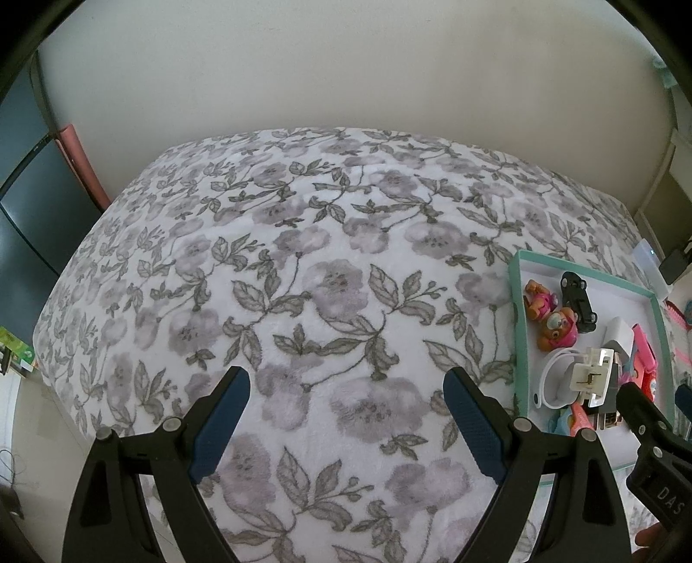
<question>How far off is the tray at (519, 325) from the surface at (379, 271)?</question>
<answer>6.1 inches</answer>
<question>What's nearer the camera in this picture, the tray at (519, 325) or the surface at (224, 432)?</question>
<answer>the surface at (224, 432)</answer>
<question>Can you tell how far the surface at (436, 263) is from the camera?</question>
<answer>11.0 inches</answer>
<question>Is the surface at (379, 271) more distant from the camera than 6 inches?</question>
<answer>yes</answer>
